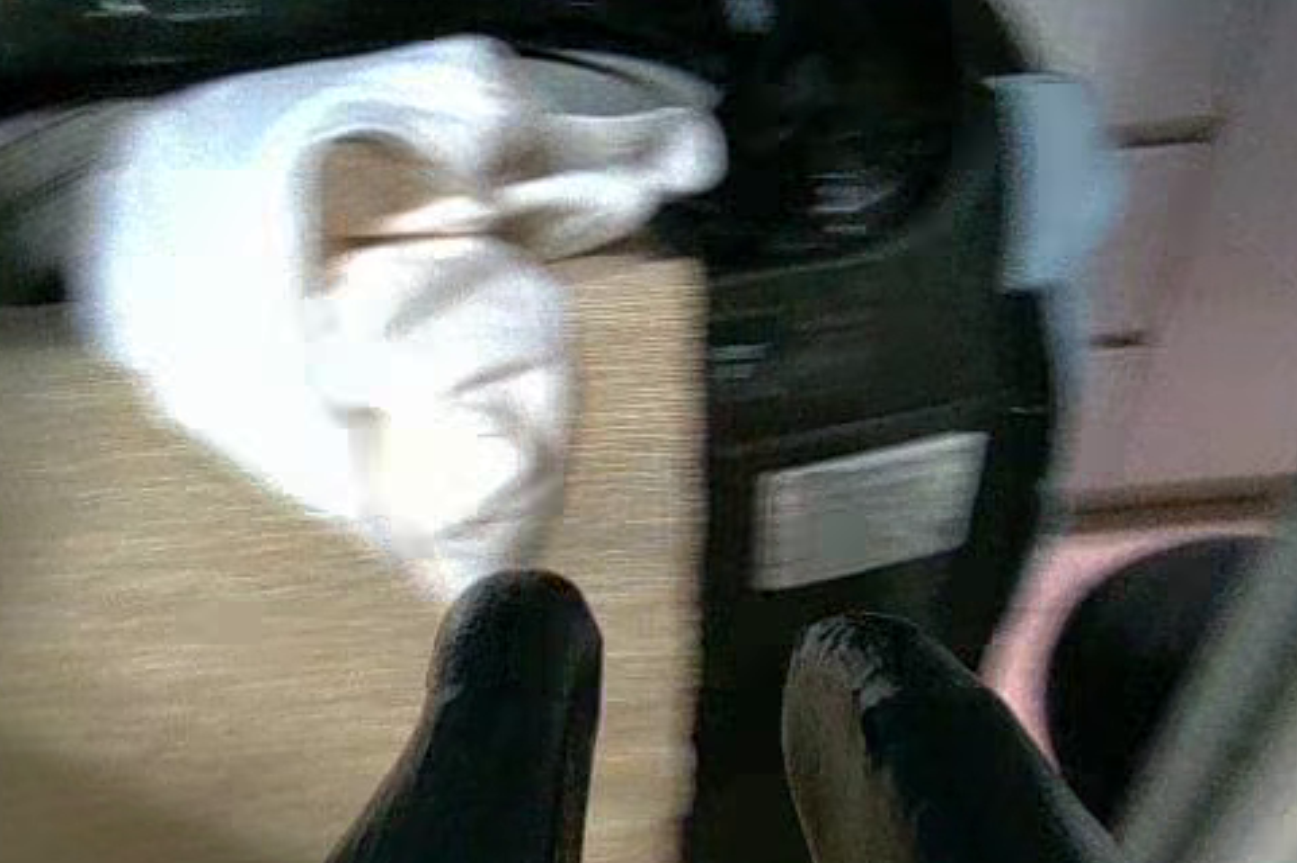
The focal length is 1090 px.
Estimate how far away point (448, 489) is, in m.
0.301
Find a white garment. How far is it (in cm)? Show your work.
Location: (400, 395)
Edge pixels: (261, 481), (479, 38)
Apparent size = sqrt((479 - 261)^2 + (481 - 38)^2) = 494 px
True size: about 12.8 cm
Depth = focal length * true size / apparent size = 1090 * 12.8 / 494 = 28.2 cm
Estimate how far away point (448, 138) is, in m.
0.266
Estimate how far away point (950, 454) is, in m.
0.347
